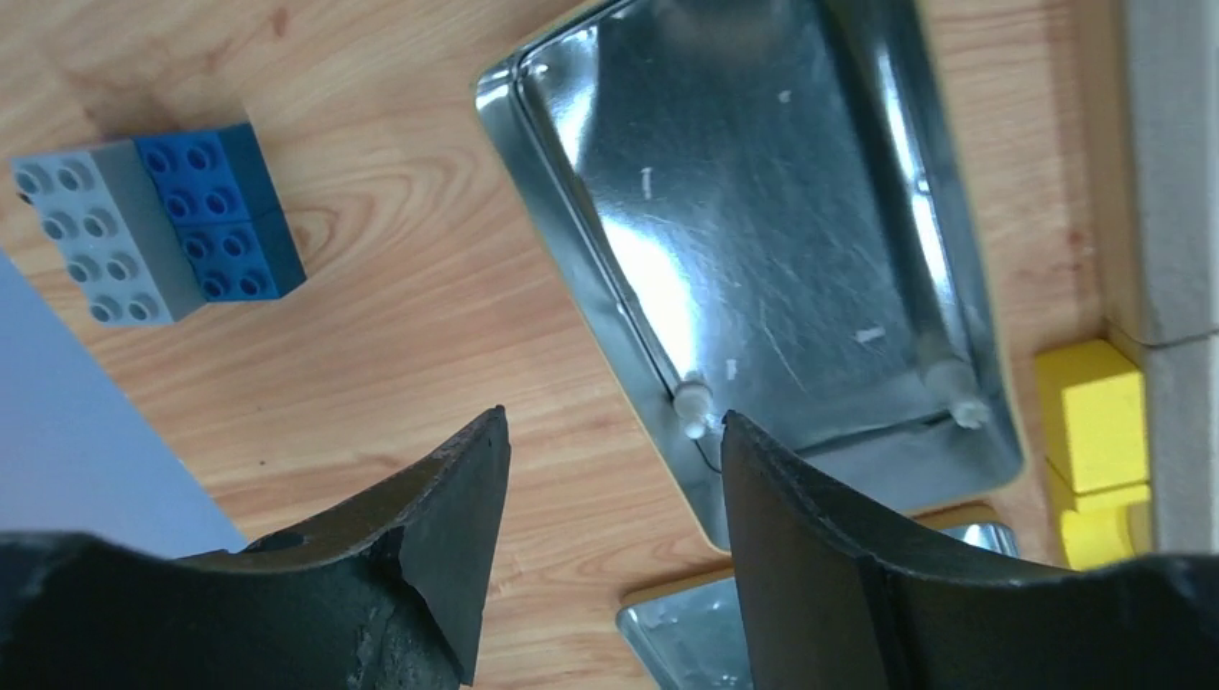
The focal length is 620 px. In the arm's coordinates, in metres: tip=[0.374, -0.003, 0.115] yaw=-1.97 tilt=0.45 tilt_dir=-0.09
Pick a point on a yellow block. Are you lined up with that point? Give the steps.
Yellow block: pixel (1090, 381)
Spot straight below the gripper: (653, 282)
Gap right in the image ≈ 0.155 m
Gap up in the image ≈ -0.020 m
Image right, in the arm's axes = (cos(yaw), sin(yaw)) = (cos(-1.97), sin(-1.97)) = (-0.389, -0.921)
Image up, in the arm's axes = (-sin(yaw), cos(yaw)) = (0.921, -0.389)
Move = gap right * image right + gap up * image up = 0.155 * (-0.389, -0.921) + (-0.020) * (0.921, -0.389) = (-0.079, -0.135) m
Goal = tip + move = (0.374, -0.003) + (-0.079, -0.135) = (0.295, -0.138) m
Distance to move = sqrt((-0.079)^2 + (-0.135)^2) = 0.156 m
Lined up (within 0.02 m)? 0.156 >= 0.02, so no
